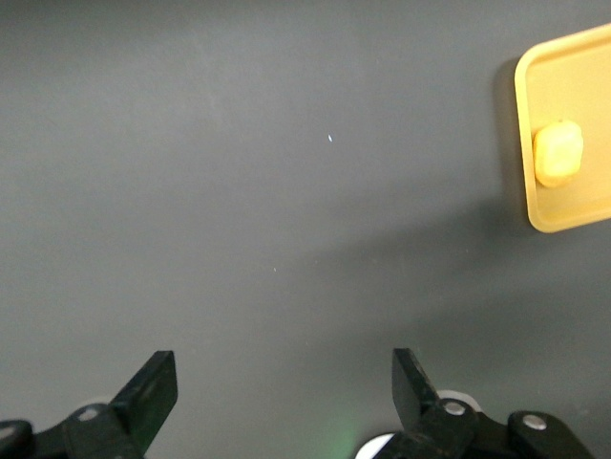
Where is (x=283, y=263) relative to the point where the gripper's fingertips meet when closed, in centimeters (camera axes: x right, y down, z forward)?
(-3.0, -1.5, 42.6)

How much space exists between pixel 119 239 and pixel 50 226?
0.353 ft

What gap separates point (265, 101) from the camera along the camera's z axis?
0.522 m

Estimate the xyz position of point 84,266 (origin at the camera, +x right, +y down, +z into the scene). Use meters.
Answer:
(-0.358, 0.052, 0.587)

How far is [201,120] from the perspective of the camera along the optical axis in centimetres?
52.8

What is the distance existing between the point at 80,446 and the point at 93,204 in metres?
0.551

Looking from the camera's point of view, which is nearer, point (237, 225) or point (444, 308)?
point (237, 225)

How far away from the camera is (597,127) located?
53.6 centimetres

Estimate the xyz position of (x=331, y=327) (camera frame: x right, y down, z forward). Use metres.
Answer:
(0.039, 0.158, 0.623)

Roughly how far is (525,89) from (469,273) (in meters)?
0.282

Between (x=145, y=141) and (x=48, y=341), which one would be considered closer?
(x=145, y=141)

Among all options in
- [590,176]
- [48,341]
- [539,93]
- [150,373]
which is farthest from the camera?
[48,341]

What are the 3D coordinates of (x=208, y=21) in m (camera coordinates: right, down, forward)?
(-0.134, -0.284, 0.493)

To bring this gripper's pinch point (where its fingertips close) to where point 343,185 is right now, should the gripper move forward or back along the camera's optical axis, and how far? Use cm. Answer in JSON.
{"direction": "forward", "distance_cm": 39.2}

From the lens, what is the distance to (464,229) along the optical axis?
57.8 cm

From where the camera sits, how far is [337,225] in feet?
1.883

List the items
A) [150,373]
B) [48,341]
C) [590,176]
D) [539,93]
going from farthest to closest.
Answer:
[48,341]
[590,176]
[539,93]
[150,373]

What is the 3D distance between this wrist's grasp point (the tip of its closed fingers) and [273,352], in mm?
494

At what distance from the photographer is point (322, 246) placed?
1.913 ft

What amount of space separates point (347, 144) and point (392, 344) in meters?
0.345

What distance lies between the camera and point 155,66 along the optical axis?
1.664 feet

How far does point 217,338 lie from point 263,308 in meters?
0.098

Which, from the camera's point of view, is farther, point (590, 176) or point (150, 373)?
point (590, 176)

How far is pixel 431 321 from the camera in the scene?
2.042ft

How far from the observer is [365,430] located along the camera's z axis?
0.683 metres

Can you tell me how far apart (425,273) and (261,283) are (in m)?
0.266

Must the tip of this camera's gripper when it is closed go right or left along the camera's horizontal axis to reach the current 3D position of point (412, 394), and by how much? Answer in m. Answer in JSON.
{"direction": "right", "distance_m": 0.044}
